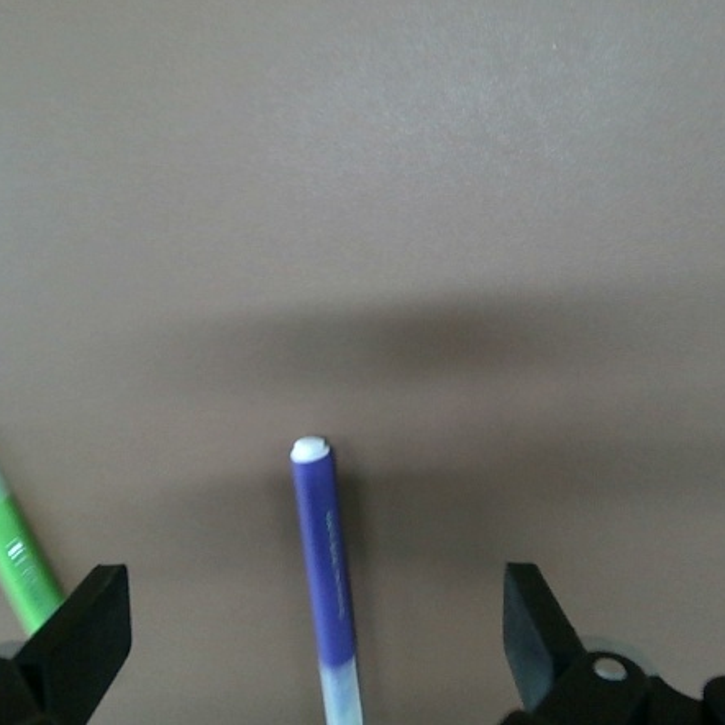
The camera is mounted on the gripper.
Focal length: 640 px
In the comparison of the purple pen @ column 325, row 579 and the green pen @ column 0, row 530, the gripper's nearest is the purple pen.
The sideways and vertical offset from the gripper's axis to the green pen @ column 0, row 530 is 143 mm left and 29 mm down.
